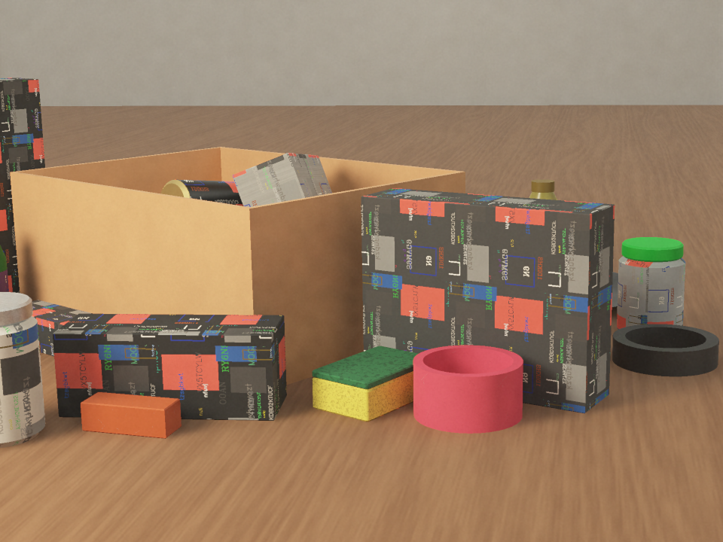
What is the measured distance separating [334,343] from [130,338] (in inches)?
8.57

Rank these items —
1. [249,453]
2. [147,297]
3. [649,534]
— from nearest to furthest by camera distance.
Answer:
[649,534] < [249,453] < [147,297]

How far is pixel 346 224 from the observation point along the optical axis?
3.667 feet

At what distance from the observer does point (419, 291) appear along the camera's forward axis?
41.81 inches

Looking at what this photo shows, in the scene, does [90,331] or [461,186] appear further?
[461,186]

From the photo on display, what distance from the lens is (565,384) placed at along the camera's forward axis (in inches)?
39.45

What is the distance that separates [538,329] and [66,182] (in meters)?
0.53

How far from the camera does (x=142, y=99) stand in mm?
4483

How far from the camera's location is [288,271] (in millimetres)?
1071

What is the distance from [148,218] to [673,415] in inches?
20.38

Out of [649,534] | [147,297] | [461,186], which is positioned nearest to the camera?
[649,534]

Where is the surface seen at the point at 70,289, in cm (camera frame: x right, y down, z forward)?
(-30.9, 2.0, 125.2)

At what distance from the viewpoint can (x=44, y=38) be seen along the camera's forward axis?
177.43 inches

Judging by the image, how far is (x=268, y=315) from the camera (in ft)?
3.41

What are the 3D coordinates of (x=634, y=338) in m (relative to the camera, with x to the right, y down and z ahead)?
(0.271, 0.067, 1.169)

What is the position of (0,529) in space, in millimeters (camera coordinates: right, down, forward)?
(-243, 174, 792)

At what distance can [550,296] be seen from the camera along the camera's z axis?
3.261ft

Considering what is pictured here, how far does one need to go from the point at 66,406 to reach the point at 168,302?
0.17 metres

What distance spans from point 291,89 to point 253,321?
11.229ft

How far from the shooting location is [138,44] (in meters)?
4.44

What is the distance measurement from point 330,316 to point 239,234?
5.28 inches

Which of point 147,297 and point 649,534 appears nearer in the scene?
point 649,534
